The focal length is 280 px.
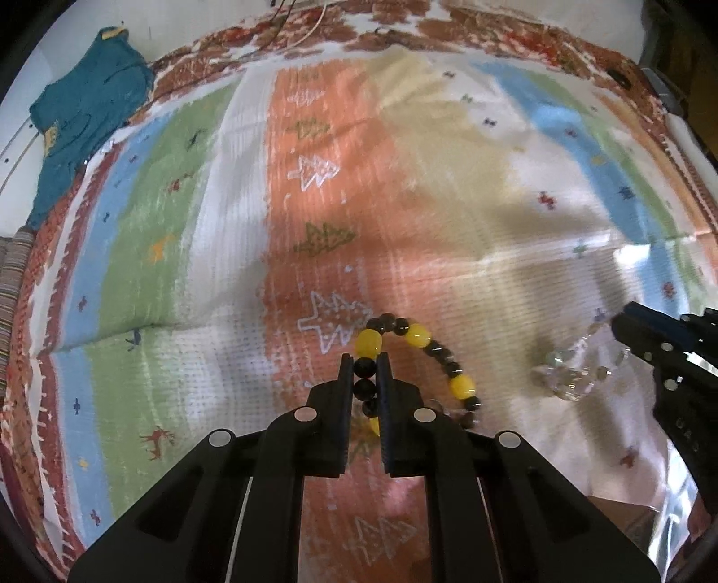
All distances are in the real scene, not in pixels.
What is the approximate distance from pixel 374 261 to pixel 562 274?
0.139m

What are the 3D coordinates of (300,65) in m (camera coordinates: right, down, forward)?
(-0.096, -0.353, 0.304)

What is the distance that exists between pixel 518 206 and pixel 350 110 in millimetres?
193

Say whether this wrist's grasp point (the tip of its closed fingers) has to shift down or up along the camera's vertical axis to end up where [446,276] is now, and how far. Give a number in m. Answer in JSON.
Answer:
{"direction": "up", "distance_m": 0.047}

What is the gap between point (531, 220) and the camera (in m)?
0.180

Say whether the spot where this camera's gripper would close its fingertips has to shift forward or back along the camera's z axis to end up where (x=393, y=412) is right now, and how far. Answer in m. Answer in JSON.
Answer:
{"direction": "back", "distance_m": 0.050}

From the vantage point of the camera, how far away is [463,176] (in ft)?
0.659

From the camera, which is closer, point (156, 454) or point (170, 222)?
point (156, 454)

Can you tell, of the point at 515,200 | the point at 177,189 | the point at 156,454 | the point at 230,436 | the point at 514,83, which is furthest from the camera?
the point at 514,83

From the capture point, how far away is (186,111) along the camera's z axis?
0.938ft

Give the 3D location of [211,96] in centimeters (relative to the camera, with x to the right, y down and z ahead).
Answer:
(-23.5, -30.8, 29.3)

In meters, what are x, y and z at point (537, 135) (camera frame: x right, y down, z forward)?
(0.198, -0.183, 0.228)

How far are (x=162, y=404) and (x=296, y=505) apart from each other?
15.2 cm

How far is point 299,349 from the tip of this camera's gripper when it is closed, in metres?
0.044

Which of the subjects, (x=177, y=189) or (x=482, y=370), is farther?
(x=177, y=189)

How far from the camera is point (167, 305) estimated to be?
165mm

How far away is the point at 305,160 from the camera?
214mm

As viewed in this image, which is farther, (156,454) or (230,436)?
(156,454)

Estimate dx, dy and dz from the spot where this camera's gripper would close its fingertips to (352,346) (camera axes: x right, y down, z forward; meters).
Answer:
(-0.006, -0.005, 0.026)

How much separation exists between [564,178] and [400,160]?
6.51 inches

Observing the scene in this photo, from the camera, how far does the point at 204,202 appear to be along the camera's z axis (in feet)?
0.665

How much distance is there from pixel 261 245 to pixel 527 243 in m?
0.191

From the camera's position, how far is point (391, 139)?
0.727 feet

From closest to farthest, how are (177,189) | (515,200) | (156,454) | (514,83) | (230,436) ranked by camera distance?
(230,436)
(156,454)
(515,200)
(177,189)
(514,83)

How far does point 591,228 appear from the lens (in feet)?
0.556

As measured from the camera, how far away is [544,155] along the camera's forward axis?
21.2 cm

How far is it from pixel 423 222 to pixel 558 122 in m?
0.292
